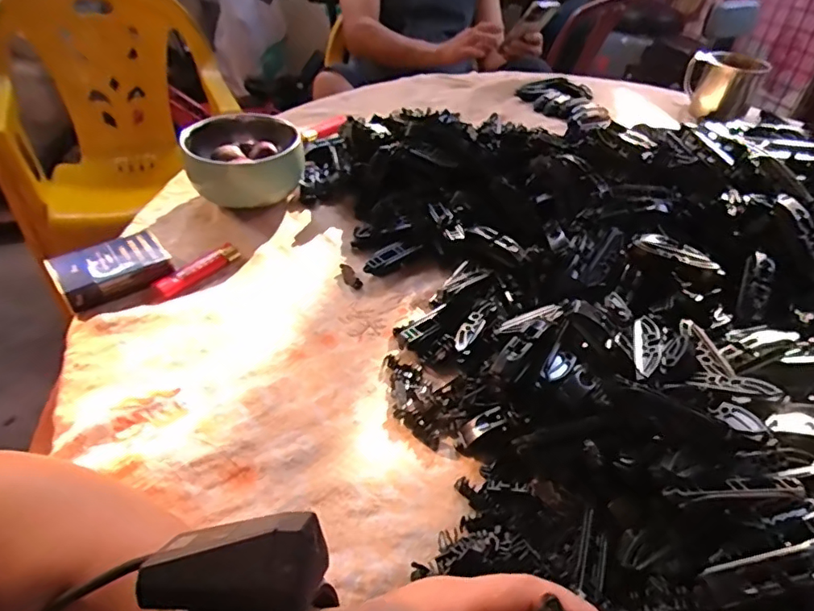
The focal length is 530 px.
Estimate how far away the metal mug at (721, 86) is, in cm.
87.4
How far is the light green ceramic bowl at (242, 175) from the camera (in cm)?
57.4
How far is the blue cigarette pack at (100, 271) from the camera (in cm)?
46.1
